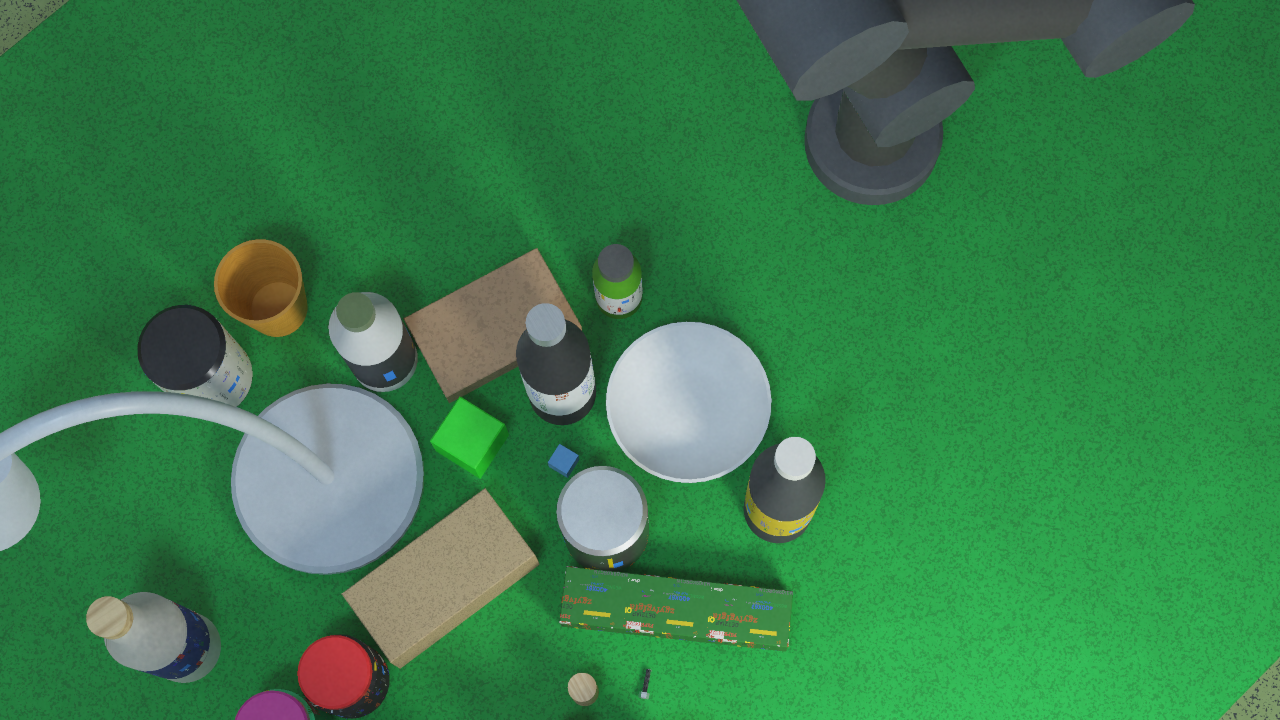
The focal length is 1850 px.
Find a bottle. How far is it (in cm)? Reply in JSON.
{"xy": [373, 341], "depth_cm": 151.8}
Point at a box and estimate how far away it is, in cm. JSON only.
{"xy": [484, 324], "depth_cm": 162.8}
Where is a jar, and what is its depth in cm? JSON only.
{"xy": [343, 676], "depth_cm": 148.1}
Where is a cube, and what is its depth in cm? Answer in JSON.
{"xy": [563, 460], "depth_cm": 160.1}
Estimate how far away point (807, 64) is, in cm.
126.3
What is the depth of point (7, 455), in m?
1.202
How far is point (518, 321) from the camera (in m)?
1.628
